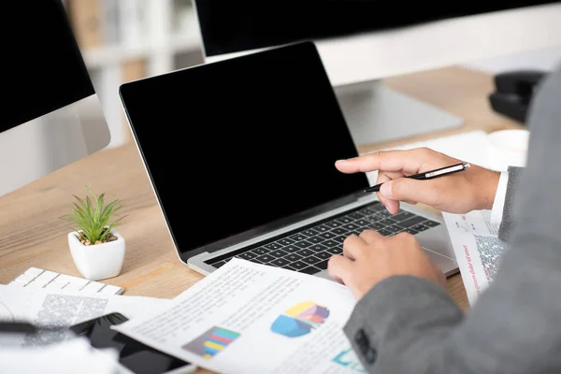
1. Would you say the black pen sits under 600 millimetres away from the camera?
no
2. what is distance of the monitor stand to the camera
1522 millimetres
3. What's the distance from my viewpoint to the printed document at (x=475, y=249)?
1102 millimetres
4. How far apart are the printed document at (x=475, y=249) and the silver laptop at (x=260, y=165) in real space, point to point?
258 millimetres
